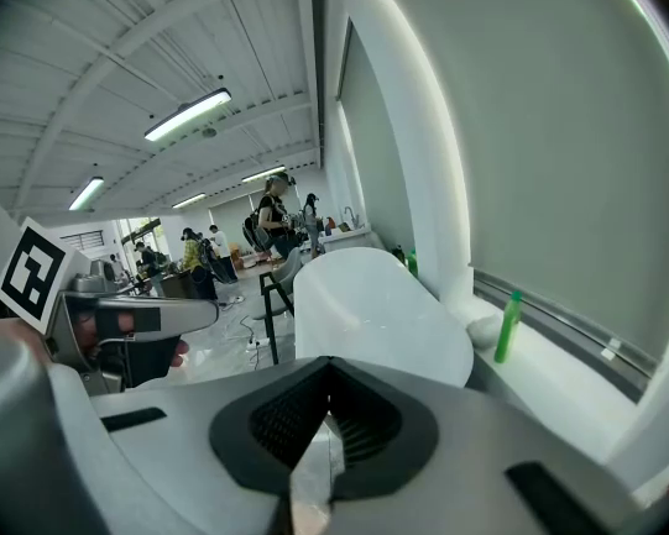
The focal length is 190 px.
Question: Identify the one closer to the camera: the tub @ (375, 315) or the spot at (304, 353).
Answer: That's the spot at (304, 353).

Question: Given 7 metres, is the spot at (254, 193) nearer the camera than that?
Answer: yes

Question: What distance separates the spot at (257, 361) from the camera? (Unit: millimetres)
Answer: It's 1357 millimetres away.

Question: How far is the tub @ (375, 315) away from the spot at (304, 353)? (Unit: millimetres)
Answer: The distance is about 779 millimetres.

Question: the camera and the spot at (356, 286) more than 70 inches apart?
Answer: no

